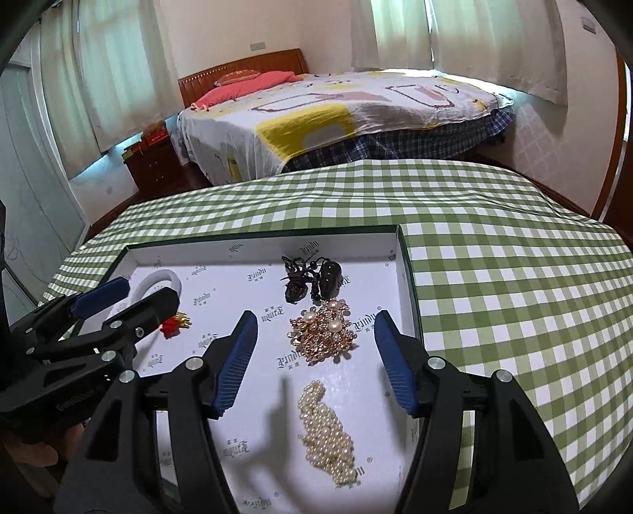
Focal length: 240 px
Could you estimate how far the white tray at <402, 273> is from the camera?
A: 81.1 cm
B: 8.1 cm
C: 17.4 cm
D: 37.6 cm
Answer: C
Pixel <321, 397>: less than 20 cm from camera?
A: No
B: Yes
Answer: B
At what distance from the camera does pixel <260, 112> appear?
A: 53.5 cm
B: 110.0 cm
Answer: A
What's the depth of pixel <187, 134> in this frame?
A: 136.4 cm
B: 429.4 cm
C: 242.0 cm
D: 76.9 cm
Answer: A
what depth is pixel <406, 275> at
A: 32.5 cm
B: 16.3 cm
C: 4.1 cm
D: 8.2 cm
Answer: B
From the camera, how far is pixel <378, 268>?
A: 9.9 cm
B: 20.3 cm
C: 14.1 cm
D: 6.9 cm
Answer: B
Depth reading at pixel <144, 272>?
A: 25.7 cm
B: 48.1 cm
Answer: A
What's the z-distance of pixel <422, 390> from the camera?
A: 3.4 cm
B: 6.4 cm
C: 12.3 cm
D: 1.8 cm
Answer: B
